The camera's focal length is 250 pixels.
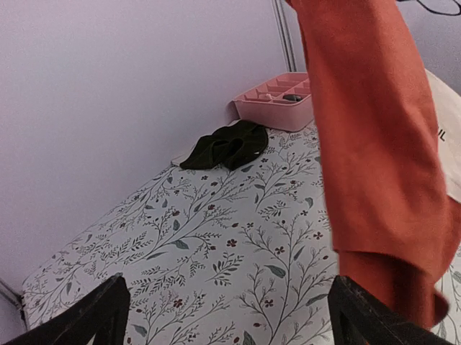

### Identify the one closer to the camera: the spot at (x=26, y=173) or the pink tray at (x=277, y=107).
the spot at (x=26, y=173)

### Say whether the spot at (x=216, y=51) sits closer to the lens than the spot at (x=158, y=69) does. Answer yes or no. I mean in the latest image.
no

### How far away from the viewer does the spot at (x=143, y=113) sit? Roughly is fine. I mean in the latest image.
about 56 cm

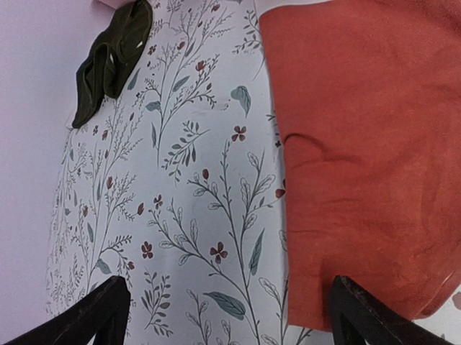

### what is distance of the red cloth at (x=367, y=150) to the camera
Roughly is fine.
about 11 cm

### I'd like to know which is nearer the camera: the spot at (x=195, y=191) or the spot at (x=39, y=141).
the spot at (x=195, y=191)

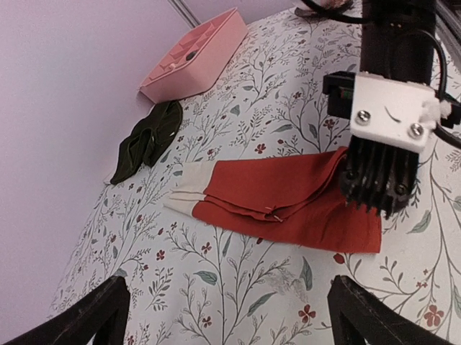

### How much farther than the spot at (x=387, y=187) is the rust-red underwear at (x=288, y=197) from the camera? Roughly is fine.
about 16 cm

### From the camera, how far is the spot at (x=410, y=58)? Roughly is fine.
about 11 cm

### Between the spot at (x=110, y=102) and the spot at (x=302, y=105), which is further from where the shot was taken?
the spot at (x=110, y=102)

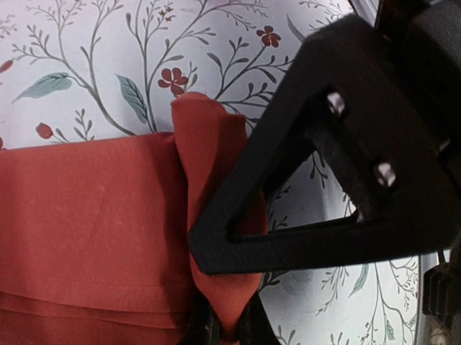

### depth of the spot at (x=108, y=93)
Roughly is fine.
about 10 cm

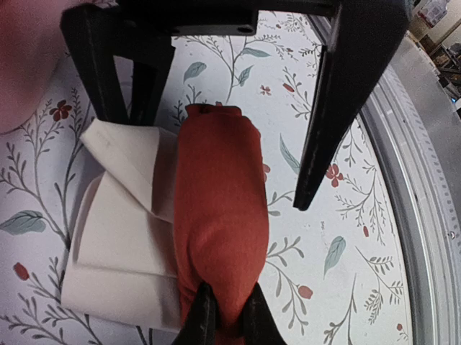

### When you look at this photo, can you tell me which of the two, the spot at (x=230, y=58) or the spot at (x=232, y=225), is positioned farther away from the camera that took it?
the spot at (x=230, y=58)

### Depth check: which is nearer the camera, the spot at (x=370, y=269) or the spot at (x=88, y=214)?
the spot at (x=88, y=214)

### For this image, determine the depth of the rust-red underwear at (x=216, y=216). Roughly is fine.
about 9 cm

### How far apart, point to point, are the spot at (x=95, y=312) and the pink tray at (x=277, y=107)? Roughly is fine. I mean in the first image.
about 61 cm

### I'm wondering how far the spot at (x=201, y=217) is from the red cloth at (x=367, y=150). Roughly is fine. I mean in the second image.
about 12 cm

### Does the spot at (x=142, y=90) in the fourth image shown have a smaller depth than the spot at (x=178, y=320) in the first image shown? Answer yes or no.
yes

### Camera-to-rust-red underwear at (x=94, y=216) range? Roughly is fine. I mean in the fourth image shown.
about 9 cm

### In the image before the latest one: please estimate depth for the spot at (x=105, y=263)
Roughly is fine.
about 8 cm

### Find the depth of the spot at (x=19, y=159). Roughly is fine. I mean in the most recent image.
about 10 cm

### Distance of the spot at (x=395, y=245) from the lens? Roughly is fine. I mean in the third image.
about 16 cm

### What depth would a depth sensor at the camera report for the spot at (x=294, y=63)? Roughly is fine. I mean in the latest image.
about 21 cm

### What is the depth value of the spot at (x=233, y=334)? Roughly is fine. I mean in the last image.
about 7 cm

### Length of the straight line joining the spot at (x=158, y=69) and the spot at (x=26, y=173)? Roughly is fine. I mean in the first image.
about 40 cm

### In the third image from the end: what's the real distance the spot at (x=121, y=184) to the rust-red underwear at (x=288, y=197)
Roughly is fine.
about 41 cm

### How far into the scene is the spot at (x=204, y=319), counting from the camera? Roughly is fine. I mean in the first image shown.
about 28 cm

